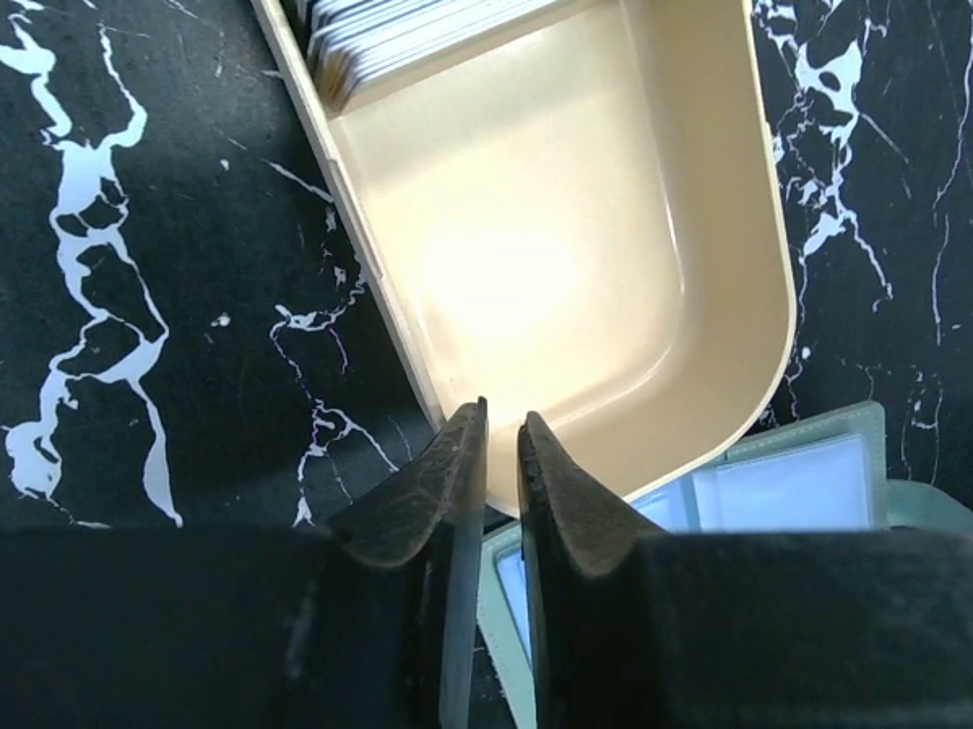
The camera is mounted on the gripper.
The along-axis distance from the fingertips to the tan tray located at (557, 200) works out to 7 centimeters.
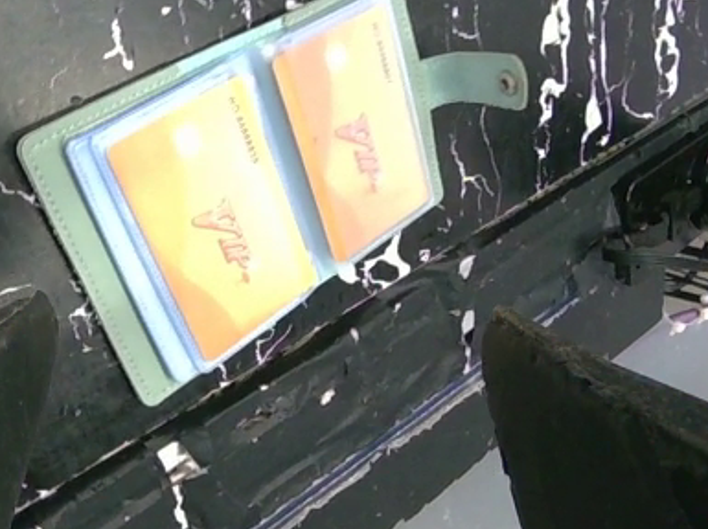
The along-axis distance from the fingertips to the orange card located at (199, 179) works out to 8 centimeters.
